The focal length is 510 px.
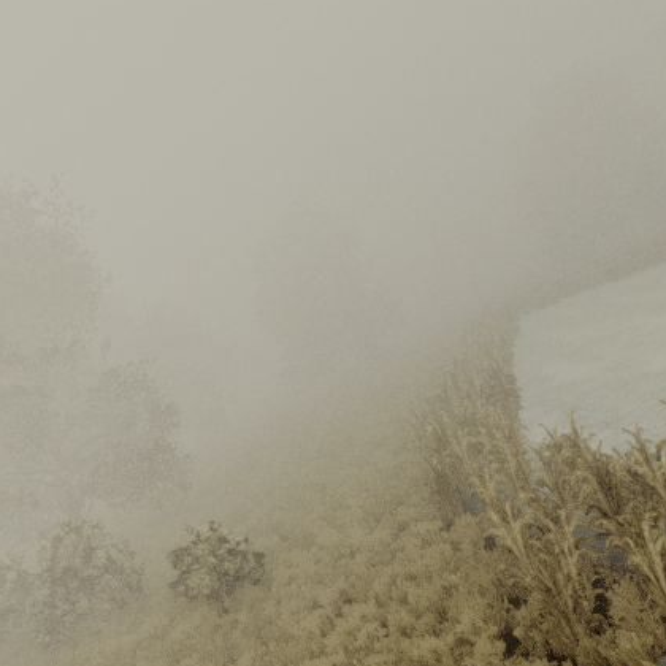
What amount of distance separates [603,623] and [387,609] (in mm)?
3530

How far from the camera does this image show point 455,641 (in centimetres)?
776

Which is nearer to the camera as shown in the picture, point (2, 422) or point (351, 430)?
point (2, 422)

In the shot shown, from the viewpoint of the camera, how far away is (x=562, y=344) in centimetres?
2580

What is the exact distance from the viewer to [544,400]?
59.8ft

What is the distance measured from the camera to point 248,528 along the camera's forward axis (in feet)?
54.7

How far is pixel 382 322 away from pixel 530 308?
19076 mm

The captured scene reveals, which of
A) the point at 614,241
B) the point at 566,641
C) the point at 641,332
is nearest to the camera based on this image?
the point at 566,641

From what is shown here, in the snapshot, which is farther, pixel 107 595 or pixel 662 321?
pixel 662 321

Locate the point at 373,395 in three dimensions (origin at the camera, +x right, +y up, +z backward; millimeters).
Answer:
(2298, -3790, -30626)

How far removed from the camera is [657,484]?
8.30m

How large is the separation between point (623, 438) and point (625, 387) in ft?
13.3

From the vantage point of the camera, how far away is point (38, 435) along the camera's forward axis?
1955 cm

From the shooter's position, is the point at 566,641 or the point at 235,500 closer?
the point at 566,641

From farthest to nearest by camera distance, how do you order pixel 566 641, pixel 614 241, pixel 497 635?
pixel 614 241, pixel 497 635, pixel 566 641

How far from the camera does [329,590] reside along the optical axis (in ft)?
34.9

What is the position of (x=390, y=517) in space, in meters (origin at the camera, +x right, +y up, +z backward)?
(1.39, -4.63, -12.76)

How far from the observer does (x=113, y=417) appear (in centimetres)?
2390
